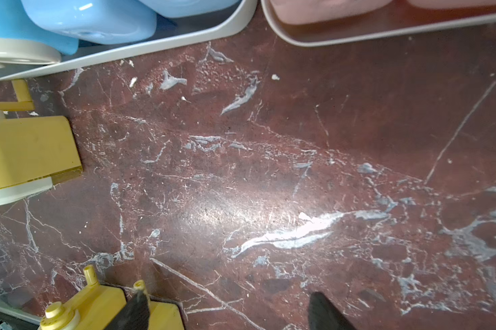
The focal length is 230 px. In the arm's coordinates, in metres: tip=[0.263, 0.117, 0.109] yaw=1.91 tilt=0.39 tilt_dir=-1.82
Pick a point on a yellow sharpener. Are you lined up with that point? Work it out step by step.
Yellow sharpener: pixel (8, 158)
Where the gripper would land: (268, 209)
Error right in the image: about -0.205 m
Error up in the image: about 0.036 m
Image right, in the arm's axes = (cos(yaw), sin(yaw)) = (cos(1.91), sin(1.91)) = (-0.333, 0.943)
Image up, in the arm's axes = (-sin(yaw), cos(yaw)) = (-0.943, -0.333)
Move = error right * image right + error up * image up = -0.205 * (-0.333, 0.943) + 0.036 * (-0.943, -0.333) = (0.034, -0.205) m
Target = tip + move = (0.263, 0.117) + (0.034, -0.205) = (0.297, -0.088) m
Length of the move = sqrt(0.034^2 + (-0.205)^2) = 0.208 m
Lined up (within 0.02 m)? 0.208 >= 0.02, so no
